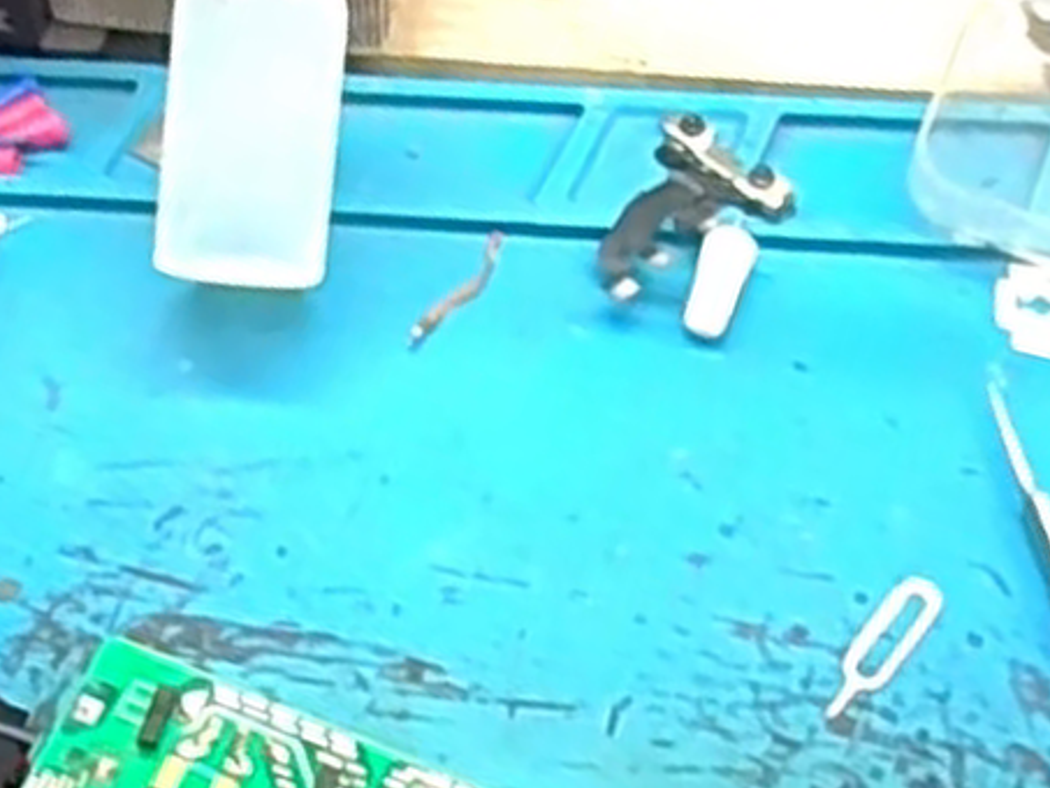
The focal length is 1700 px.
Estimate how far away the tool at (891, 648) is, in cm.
30.8
